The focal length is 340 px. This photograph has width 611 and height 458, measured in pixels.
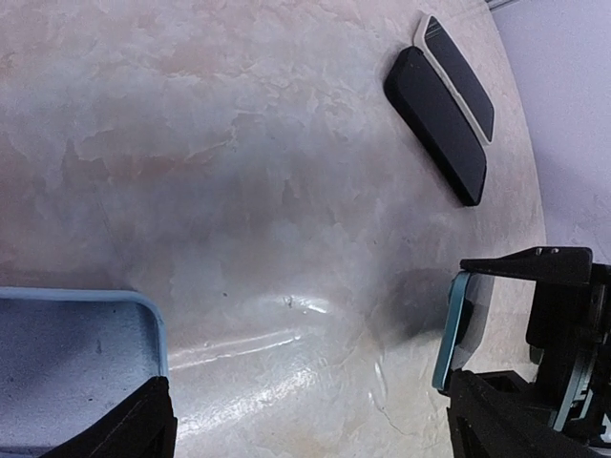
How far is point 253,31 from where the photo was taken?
0.173 metres

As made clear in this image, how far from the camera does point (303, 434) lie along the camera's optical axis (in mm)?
171

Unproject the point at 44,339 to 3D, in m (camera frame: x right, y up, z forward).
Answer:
(-0.105, -0.044, 0.102)

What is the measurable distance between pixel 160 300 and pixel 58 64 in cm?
11.8

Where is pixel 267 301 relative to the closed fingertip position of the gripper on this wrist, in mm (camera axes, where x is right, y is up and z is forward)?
(-21, 15, 72)

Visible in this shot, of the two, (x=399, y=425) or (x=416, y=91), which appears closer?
(x=399, y=425)

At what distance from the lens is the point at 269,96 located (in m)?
0.176

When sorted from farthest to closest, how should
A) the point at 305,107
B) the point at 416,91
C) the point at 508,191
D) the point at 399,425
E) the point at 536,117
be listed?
the point at 536,117, the point at 508,191, the point at 416,91, the point at 399,425, the point at 305,107

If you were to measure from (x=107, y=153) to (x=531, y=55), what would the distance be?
2.414 ft

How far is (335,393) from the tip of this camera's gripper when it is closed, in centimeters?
10.6

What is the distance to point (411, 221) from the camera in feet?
0.795

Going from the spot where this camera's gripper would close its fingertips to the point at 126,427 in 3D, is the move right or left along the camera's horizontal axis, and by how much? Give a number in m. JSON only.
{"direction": "left", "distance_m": 0.046}

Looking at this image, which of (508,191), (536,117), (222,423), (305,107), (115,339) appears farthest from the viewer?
(536,117)

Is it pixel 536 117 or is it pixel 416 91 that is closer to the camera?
pixel 416 91

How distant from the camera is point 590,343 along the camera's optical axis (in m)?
0.139

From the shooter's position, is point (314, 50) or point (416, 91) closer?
point (314, 50)

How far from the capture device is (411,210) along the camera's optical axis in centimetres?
24.3

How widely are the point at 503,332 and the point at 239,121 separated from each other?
376 millimetres

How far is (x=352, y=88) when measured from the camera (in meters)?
0.218

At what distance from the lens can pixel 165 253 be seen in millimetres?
138

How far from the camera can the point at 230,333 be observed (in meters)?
0.152

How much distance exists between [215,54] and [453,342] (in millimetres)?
201

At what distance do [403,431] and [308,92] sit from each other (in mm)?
254

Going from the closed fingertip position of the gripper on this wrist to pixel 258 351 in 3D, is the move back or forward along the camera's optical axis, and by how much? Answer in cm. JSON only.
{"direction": "forward", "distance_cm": 6.6}

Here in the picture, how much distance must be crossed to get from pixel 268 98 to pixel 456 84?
0.221 m

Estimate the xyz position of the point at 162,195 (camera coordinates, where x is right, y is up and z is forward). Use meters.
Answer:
(-0.063, 0.015, 0.139)

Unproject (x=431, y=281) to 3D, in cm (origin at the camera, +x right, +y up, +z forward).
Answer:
(10.0, -4.1, 25.4)
